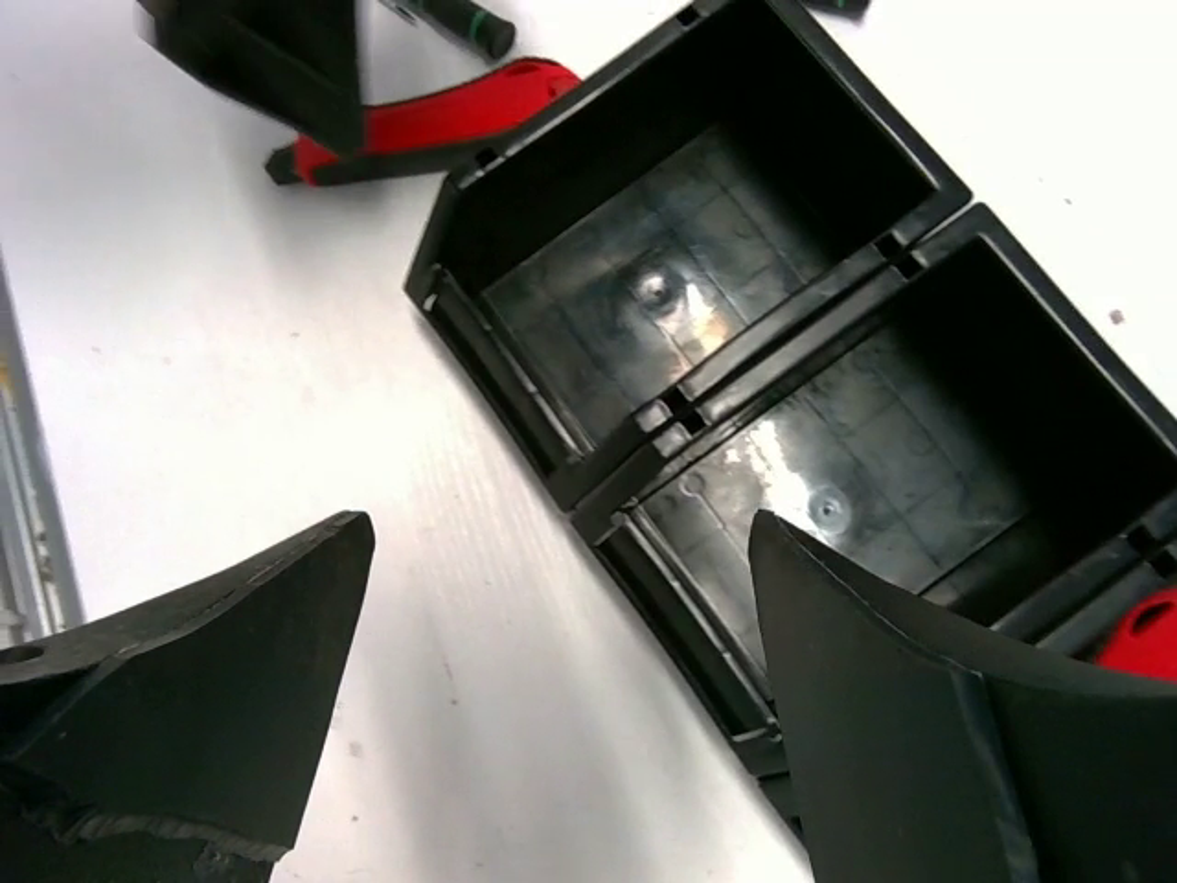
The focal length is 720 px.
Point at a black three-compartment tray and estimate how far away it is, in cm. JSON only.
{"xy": [718, 286], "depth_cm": 32.4}
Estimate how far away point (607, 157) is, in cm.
29.8
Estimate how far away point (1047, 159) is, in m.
0.318
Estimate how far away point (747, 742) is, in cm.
26.1
